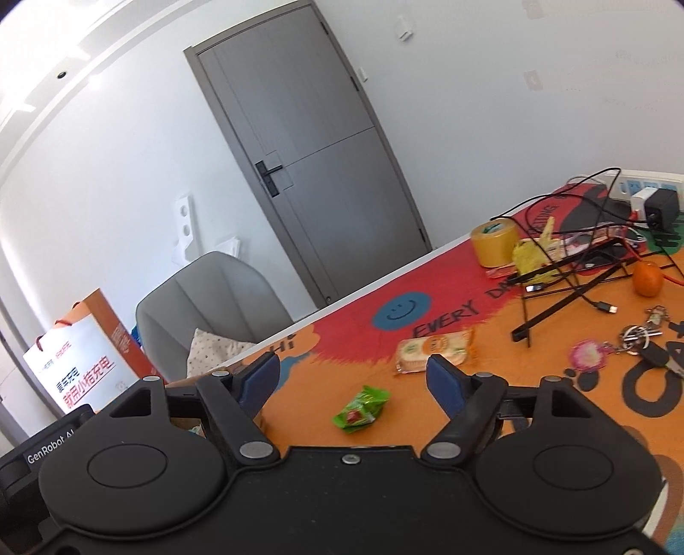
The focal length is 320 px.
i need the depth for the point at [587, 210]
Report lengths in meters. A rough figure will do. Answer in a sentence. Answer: The z-distance from the camera to the point at [587, 210] is 0.46 meters.
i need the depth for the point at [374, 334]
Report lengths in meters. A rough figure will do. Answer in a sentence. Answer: The z-distance from the camera to the point at [374, 334] is 0.46 meters.
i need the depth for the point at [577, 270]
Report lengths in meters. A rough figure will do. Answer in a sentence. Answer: The z-distance from the camera to the point at [577, 270] is 0.35 meters.
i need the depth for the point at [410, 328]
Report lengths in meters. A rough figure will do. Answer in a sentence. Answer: The z-distance from the camera to the point at [410, 328] is 0.43 meters.
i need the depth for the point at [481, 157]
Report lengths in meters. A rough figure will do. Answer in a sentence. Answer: The z-distance from the camera to the point at [481, 157] is 1.03 meters.
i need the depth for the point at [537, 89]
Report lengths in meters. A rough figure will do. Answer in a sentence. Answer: The z-distance from the camera to the point at [537, 89] is 0.58 meters.
